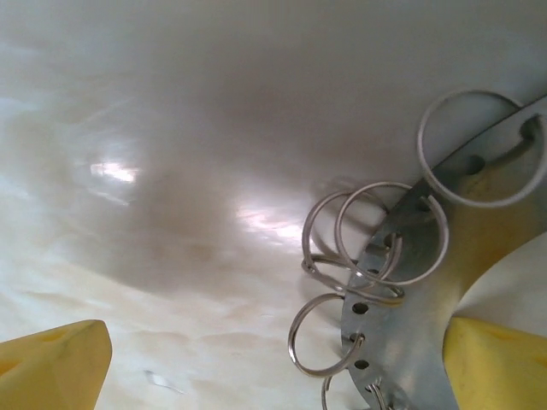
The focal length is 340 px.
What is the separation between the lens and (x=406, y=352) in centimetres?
9.8

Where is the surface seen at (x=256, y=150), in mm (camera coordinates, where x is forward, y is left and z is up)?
(75, 4, 13)

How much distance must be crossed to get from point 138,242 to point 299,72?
63 mm

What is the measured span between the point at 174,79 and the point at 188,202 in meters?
0.029

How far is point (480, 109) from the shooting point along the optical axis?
6.4 centimetres

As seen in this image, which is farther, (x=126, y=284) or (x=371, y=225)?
(x=126, y=284)

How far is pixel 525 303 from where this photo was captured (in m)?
0.083

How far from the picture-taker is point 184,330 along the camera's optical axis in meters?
0.109

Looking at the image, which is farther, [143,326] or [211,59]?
[143,326]

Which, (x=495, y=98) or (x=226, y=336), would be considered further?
(x=226, y=336)

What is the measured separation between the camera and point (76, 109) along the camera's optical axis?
77 millimetres

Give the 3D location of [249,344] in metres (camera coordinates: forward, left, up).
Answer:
(0.107, 0.008, -0.044)

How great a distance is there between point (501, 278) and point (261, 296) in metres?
0.061

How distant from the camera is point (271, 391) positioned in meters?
0.117

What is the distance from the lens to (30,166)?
87 mm

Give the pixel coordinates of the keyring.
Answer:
[402,342]

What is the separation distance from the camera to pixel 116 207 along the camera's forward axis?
8.9 cm
